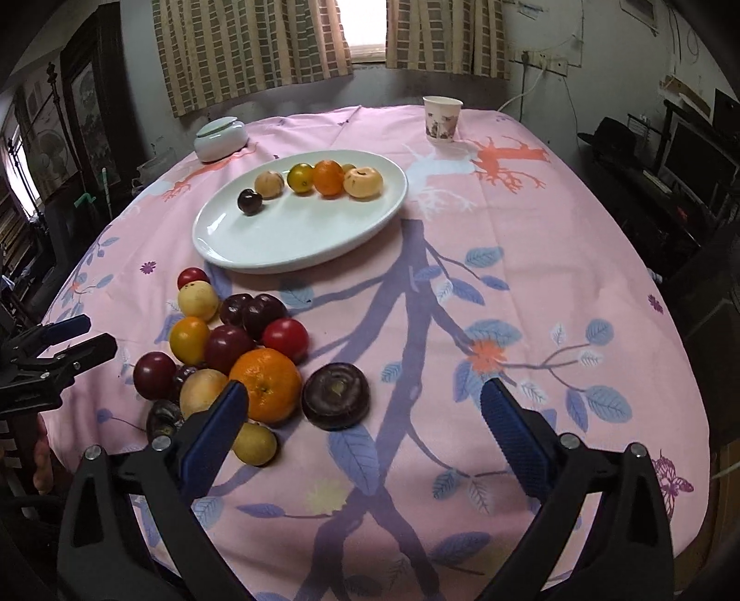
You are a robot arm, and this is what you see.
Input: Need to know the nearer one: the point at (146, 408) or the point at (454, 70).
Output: point at (146, 408)
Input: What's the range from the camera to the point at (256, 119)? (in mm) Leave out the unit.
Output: 1087
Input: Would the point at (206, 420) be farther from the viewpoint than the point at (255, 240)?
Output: nope
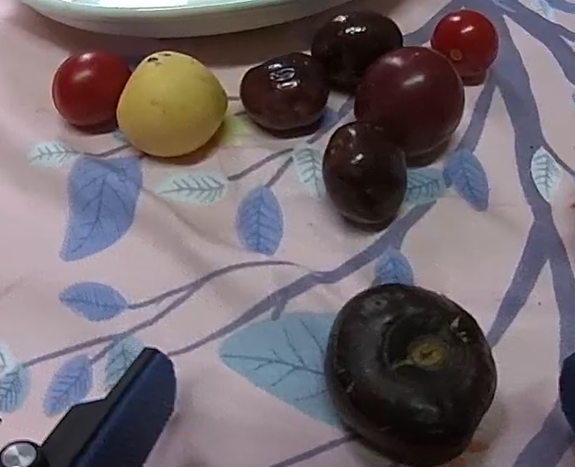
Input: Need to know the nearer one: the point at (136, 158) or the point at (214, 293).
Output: point at (214, 293)
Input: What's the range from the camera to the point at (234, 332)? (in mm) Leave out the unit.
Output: 145
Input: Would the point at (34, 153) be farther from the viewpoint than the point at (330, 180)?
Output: yep
